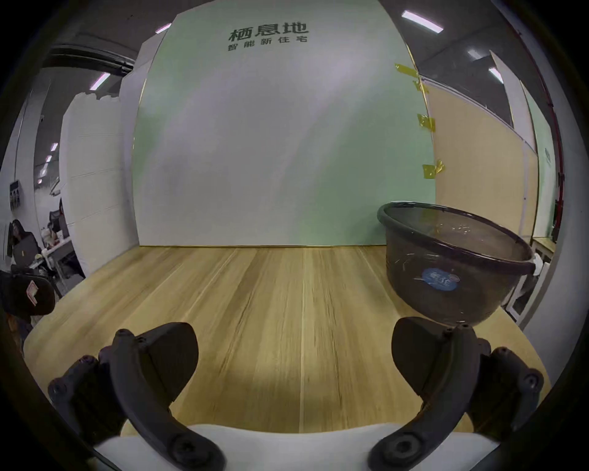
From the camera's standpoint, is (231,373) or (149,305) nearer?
(231,373)

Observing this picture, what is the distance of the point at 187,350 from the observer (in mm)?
66

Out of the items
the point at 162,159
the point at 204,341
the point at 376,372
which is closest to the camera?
the point at 376,372

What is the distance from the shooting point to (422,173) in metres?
0.456

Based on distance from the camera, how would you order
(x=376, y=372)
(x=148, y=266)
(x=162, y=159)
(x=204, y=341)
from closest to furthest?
(x=376, y=372), (x=204, y=341), (x=148, y=266), (x=162, y=159)

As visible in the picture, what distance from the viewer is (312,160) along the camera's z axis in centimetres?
46.8

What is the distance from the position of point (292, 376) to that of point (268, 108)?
0.620m

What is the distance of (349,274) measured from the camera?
384 millimetres

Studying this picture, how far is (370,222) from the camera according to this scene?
1.651 ft

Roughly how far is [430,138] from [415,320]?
67.0 cm

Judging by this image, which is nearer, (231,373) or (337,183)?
(231,373)

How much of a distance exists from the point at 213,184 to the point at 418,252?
21.49 inches

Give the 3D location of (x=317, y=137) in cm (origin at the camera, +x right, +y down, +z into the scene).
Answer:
(6.7, -28.3, 45.1)

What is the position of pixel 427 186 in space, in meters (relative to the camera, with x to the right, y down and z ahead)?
(0.451, -0.168, 0.464)

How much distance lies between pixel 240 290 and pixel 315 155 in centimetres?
40.4

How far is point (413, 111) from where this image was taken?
40.5 cm

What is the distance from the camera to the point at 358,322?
25.0 cm

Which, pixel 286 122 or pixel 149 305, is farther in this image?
pixel 286 122

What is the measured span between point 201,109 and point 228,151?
201mm

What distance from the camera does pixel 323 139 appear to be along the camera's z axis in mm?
451

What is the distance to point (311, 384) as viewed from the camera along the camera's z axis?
158mm

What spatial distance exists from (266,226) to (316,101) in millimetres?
415

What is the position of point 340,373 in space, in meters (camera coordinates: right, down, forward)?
(0.057, 0.172, 0.169)
